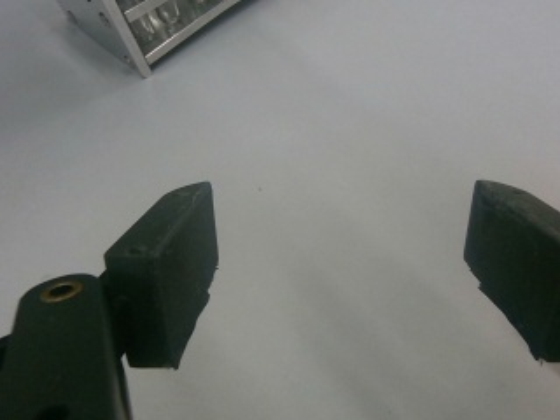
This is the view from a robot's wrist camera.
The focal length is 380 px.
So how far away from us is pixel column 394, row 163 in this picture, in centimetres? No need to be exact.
about 20 centimetres
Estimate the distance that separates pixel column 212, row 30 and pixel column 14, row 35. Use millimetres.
about 147 millimetres
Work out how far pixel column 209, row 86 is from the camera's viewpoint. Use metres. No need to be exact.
about 0.25 metres
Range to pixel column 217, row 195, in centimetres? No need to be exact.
about 21 centimetres
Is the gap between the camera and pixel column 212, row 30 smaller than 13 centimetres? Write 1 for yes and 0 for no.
0
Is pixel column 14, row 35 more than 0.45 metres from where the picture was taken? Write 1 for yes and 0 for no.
0
